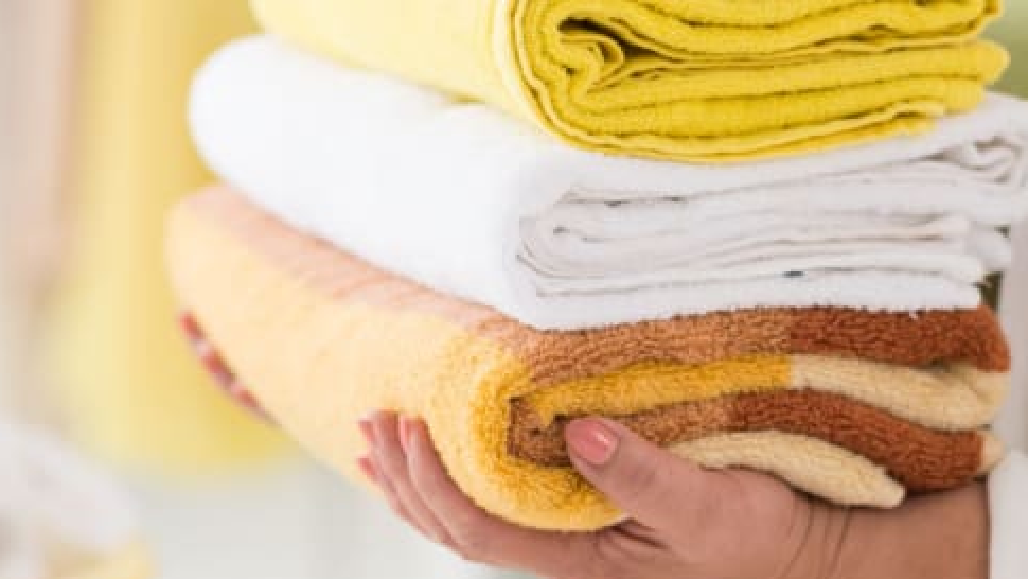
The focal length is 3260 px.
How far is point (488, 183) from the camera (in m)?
1.245
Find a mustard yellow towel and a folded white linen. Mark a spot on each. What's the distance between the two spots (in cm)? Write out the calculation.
Mustard yellow towel: pixel (626, 372), depth ≈ 128.2 cm
Folded white linen: pixel (615, 208), depth ≈ 126.9 cm
Difference in the image plane ≈ 6.4 cm
Depth difference = 128.2 − 126.9 = 1.3 cm
Straight-line distance = √(difference in the image plane² + depth difference²) = √(6.4² + 1.3²) = 6.5 cm
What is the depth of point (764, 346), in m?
1.299
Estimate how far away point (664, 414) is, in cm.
129.2
